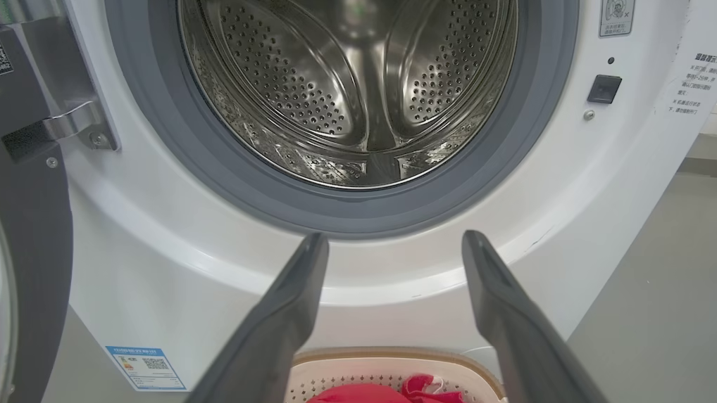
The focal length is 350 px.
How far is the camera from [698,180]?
1254 mm

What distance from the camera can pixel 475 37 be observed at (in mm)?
533

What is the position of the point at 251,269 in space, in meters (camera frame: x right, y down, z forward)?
(-0.103, 0.066, 0.345)

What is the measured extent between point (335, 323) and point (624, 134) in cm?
33.2

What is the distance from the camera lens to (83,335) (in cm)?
49.9

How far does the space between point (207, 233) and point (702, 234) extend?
145.4cm

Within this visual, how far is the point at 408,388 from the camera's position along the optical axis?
1.315 feet

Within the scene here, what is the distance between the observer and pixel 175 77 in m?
0.289

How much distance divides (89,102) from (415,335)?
36.2 centimetres

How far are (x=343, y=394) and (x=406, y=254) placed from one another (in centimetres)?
18.8

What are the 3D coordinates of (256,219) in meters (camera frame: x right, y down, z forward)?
(-0.093, 0.016, 0.326)

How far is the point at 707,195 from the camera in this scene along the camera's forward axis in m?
1.176

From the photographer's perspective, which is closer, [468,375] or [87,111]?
[87,111]

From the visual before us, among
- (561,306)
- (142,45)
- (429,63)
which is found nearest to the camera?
(142,45)

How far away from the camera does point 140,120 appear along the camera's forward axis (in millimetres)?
280

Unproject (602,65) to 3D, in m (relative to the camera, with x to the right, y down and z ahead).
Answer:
(0.189, -0.107, 0.249)

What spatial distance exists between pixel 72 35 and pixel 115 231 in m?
0.163

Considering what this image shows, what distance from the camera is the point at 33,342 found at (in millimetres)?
226

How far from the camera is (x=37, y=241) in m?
0.228

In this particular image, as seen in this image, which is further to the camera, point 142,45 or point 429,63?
point 429,63

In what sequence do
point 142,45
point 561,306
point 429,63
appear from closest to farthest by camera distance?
point 142,45 → point 561,306 → point 429,63

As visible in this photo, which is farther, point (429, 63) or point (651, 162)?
point (429, 63)

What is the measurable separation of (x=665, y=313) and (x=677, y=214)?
600 millimetres
